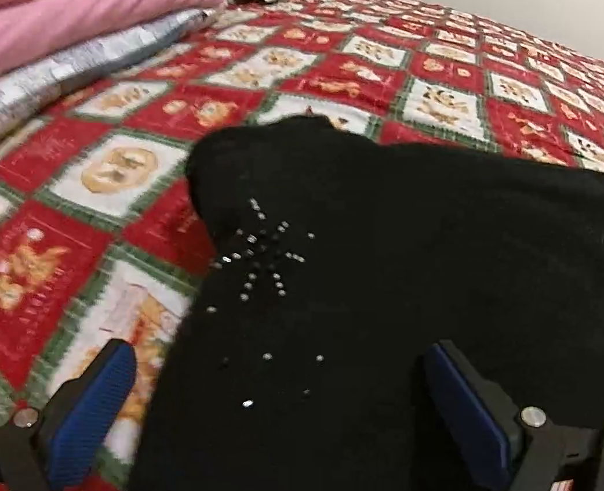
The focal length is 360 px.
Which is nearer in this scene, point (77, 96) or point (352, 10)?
point (77, 96)

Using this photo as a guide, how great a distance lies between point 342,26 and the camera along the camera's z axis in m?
0.49

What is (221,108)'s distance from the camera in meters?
0.27

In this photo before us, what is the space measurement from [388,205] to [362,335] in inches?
2.07

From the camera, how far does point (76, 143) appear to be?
0.765 feet

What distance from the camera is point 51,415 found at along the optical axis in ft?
0.20

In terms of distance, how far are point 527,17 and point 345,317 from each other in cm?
227.8

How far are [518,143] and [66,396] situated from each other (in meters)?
0.34

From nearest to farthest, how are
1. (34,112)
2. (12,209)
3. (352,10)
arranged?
1. (12,209)
2. (34,112)
3. (352,10)

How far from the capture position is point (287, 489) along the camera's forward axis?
0.08 m

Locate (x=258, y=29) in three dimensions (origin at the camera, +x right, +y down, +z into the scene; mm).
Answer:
(-61, -332, 470)

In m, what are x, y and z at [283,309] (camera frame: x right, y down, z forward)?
(-0.005, 0.020, 0.107)

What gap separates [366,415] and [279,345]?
1.28 inches

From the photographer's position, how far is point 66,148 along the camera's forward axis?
229mm

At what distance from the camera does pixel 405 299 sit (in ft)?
0.37

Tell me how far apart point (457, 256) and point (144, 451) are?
4.84 inches

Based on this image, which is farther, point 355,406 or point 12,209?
point 12,209

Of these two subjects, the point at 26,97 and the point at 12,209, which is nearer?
the point at 12,209

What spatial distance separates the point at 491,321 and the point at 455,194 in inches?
2.26

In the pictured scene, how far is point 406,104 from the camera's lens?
29.7 centimetres

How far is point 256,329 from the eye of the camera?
0.337 feet

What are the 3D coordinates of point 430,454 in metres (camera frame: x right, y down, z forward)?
(0.037, 0.058, 0.082)

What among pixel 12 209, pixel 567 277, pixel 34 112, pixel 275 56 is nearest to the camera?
pixel 567 277
